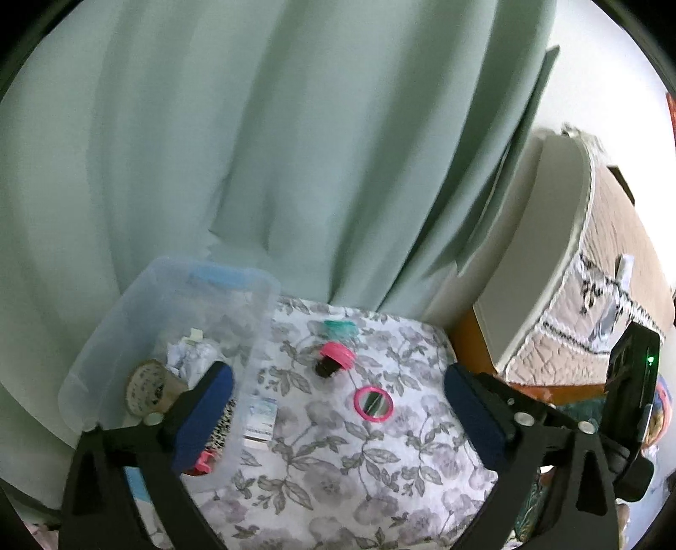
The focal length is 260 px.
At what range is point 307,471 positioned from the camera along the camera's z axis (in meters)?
0.302

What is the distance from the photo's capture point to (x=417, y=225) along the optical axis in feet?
1.411

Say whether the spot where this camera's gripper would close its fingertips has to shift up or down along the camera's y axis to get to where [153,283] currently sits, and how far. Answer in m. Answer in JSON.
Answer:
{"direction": "up", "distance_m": 0.046}

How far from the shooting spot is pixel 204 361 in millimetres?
322

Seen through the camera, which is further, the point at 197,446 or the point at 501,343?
the point at 501,343

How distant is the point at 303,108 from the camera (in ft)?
1.004

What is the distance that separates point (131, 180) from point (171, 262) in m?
0.164

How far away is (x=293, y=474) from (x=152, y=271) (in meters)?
0.356

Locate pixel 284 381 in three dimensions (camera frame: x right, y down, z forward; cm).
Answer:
(-8.7, 15.3, 41.7)

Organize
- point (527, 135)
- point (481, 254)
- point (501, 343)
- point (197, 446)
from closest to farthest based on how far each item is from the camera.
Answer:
1. point (197, 446)
2. point (527, 135)
3. point (501, 343)
4. point (481, 254)

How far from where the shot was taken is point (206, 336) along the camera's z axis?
0.441m

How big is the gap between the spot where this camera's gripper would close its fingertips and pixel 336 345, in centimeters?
32.2

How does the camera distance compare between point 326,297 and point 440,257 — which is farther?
point 326,297

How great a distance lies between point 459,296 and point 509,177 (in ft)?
1.020

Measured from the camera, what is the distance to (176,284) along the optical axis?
0.366 m

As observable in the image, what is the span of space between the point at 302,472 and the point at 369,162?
501 millimetres

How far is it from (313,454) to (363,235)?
0.376m

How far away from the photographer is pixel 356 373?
1.531 feet

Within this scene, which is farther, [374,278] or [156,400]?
[374,278]

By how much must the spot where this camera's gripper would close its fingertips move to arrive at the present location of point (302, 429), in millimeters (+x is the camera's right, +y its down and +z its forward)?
(-50, 177, 225)

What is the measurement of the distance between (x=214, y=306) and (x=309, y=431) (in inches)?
10.26

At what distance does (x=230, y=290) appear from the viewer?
15.08 inches

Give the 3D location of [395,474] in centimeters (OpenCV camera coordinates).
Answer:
(9.1, 28.1, 32.0)

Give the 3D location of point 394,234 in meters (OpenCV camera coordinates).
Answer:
(0.103, -0.099, 0.444)

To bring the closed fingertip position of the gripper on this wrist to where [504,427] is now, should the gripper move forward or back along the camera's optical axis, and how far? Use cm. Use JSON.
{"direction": "back", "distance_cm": 7.1}

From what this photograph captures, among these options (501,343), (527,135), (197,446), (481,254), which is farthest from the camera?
(481,254)

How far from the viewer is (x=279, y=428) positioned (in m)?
0.347
